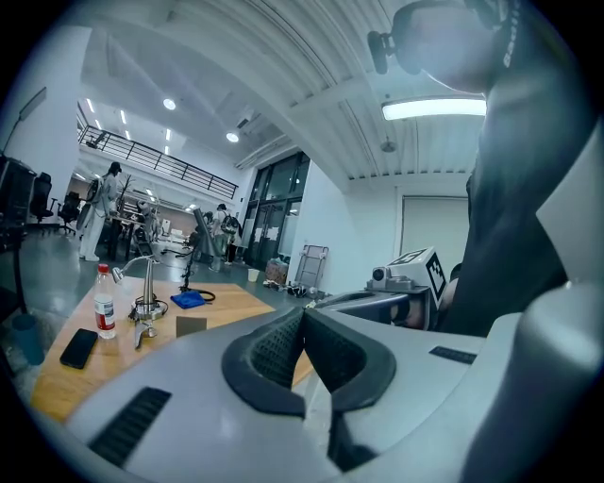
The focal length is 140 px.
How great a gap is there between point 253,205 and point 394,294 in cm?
587.9

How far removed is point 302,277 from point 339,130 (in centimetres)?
275.1

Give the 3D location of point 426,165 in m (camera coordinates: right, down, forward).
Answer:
(2.111, -1.285, 1.818)

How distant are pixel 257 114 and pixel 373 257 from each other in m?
4.895

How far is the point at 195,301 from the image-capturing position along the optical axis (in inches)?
24.73

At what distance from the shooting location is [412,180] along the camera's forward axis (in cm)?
213.1

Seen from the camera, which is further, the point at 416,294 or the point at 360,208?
the point at 360,208

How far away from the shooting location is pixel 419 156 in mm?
1690

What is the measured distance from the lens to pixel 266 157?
4862 millimetres

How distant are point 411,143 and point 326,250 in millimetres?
2363

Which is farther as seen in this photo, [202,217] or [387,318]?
[202,217]

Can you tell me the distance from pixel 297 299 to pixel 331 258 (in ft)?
3.335

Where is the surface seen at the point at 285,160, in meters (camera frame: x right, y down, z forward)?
(-0.641, -2.963, 4.875)

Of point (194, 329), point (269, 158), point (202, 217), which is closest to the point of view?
point (194, 329)

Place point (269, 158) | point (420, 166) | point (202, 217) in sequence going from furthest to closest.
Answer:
point (269, 158), point (420, 166), point (202, 217)

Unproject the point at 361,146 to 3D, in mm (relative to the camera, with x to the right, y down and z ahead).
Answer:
(913, -1451, 1877)

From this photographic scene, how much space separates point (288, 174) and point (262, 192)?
1.274 m

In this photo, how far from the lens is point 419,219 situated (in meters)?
2.129

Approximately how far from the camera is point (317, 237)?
3053mm

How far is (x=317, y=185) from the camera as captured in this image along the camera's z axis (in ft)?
10.888

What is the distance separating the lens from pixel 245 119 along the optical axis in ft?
11.227

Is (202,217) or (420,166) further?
(420,166)

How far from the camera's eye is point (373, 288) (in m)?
0.195
